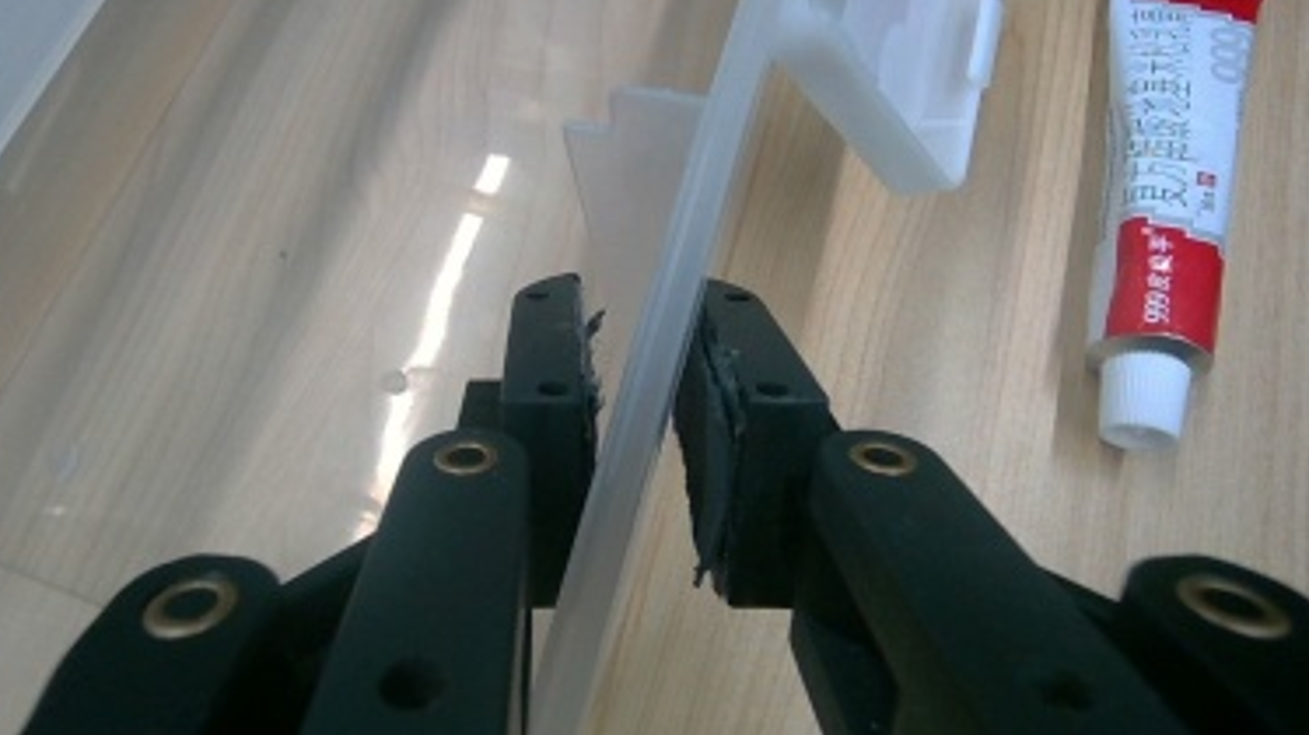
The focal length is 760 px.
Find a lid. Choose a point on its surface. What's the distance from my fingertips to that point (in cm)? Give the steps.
Where the fingertips would meet: at (645, 367), depth ≈ 11.2 cm
Lid: at (1146, 379), depth ≈ 14.9 cm
Forward = object depth - fingertip depth = 14.9 - 11.2 = 3.7 cm
Right of the fingertips ≈ 10.2 cm
Down from the fingertips ≈ 0.3 cm
Distance = √(forward² + right² + down²) = √(3.7² + 10.2² + 0.3²) = 10.9 cm
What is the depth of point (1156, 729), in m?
0.05
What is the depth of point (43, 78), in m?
0.24
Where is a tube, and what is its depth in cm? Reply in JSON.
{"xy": [1181, 19], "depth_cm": 18.6}
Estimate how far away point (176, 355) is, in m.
0.20
